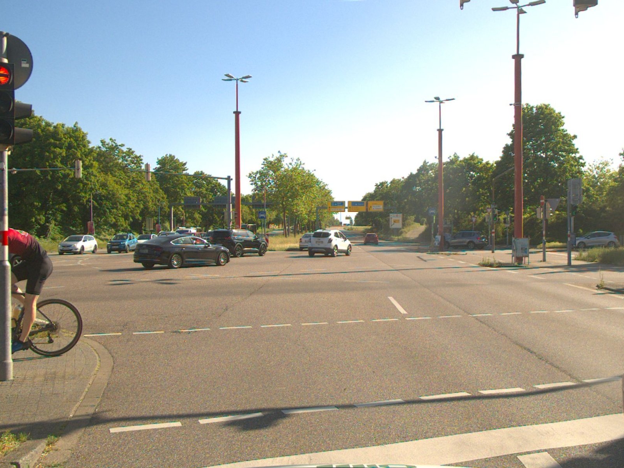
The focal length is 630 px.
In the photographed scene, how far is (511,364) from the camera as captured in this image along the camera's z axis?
758cm

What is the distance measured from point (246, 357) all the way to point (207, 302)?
6165mm

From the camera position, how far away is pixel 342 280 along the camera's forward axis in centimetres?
2023

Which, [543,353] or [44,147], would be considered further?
[44,147]

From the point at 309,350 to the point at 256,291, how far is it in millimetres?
8058

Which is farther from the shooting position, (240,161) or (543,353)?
(240,161)

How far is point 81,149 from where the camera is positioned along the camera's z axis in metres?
65.9

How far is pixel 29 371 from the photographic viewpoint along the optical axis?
7273mm

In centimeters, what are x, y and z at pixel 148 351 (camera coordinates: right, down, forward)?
(-218, 149, 852)

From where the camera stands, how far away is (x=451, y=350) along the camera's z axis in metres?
8.50

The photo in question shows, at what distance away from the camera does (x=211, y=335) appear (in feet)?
31.8

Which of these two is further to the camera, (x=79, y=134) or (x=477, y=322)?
(x=79, y=134)

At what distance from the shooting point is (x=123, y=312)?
12.4 m

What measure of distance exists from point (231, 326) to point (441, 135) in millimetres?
46968

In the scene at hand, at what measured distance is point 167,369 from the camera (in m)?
7.32

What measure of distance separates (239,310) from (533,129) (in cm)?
5831

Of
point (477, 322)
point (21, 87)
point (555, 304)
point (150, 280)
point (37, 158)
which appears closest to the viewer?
point (21, 87)

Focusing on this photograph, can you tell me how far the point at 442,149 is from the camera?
54.7 meters

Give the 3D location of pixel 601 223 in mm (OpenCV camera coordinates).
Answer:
(30828, -1064, 65946)

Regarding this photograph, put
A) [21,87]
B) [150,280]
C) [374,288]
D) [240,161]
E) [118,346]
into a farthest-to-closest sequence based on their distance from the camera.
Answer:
[240,161] > [150,280] > [374,288] > [118,346] > [21,87]

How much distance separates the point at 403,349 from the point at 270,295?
7316 millimetres

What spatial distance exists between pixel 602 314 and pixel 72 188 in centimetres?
6929

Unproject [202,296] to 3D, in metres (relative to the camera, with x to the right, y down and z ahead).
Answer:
(-2.64, 1.43, 15.24)
